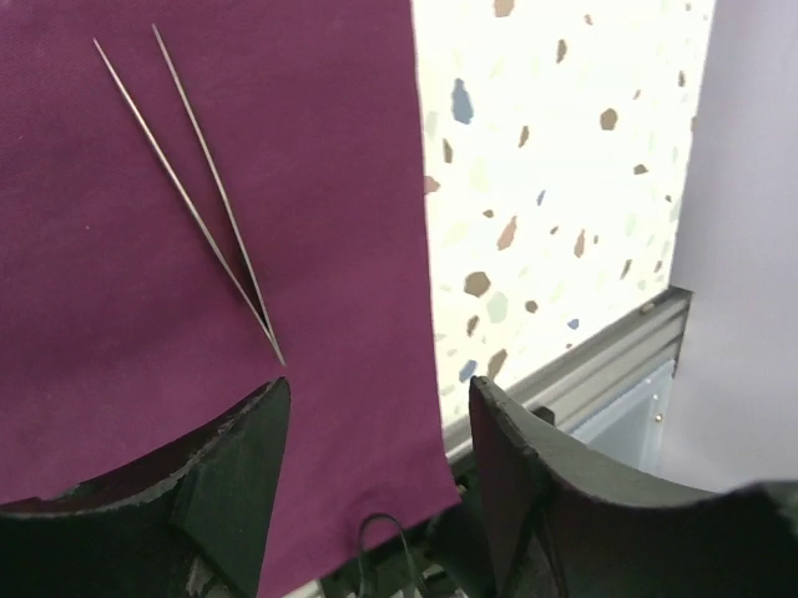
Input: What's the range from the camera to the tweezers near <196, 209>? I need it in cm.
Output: about 17.5 centimeters
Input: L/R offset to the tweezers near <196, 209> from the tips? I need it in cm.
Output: 6.8 centimeters to the left
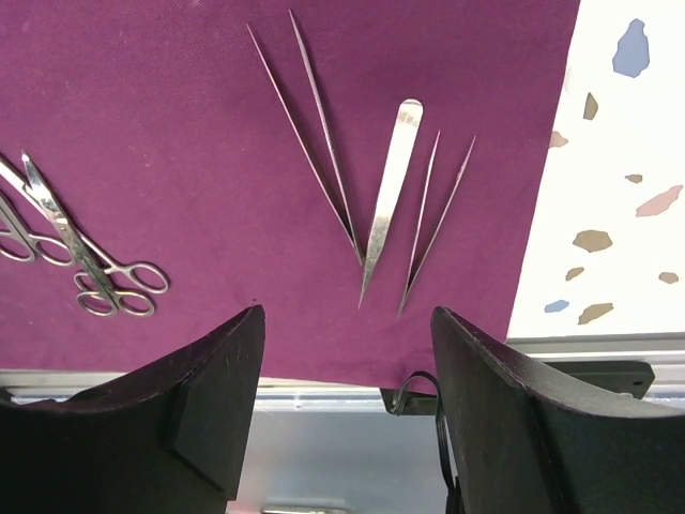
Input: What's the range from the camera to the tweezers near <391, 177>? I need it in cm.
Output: about 20.2 centimeters
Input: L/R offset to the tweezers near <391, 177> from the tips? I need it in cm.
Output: 2.0 centimeters to the right
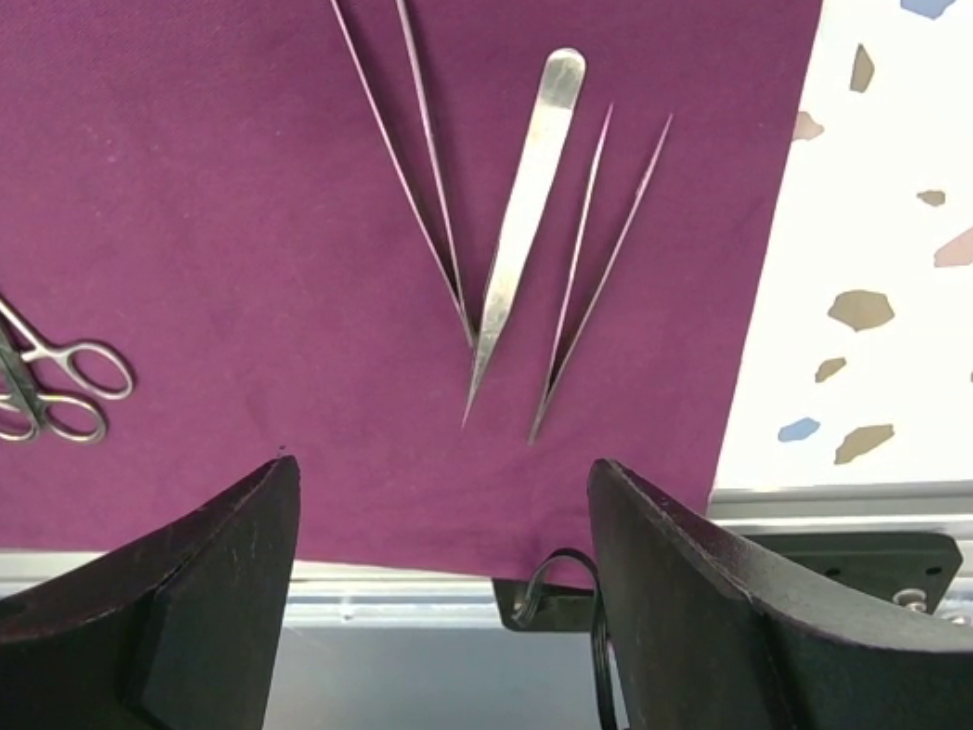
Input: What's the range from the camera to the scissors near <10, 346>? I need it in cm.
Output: about 27.0 centimeters
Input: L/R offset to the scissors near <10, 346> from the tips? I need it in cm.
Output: 16.2 centimeters to the left
